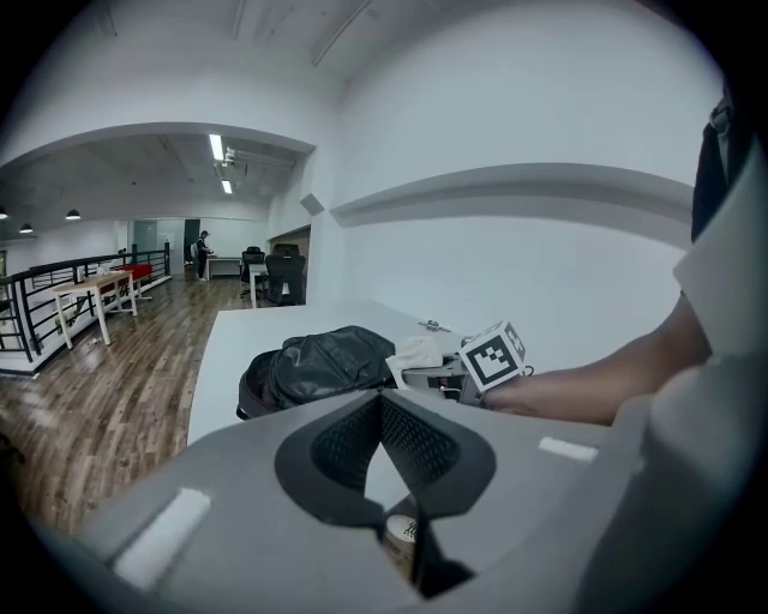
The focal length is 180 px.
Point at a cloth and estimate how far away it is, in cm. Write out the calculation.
Pixel: (418, 354)
Opposite edges: (391, 373), (438, 342)
Apparent size = sqrt((438 - 391)^2 + (373 - 342)^2) = 56 px
Actual size: about 10.1 cm
Distance = focal length * actual size / apparent size = 180 * 10.1 / 56 = 32.5 cm
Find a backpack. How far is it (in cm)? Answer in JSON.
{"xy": [318, 367], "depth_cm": 38.0}
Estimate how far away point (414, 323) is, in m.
0.956
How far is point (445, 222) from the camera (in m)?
0.877
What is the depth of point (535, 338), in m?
0.594
